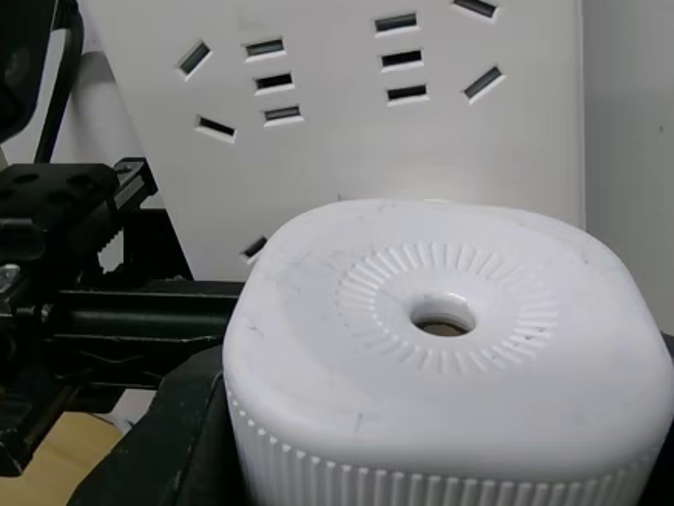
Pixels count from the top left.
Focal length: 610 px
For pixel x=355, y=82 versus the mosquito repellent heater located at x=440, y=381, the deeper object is pixel x=355, y=82.
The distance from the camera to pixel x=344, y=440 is 2.4 inches.
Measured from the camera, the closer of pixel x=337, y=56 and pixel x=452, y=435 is pixel x=452, y=435.
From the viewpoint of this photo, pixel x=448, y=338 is 2.9 inches away.
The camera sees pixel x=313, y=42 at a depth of 4.3 inches.
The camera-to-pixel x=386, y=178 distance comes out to 4.6 inches.
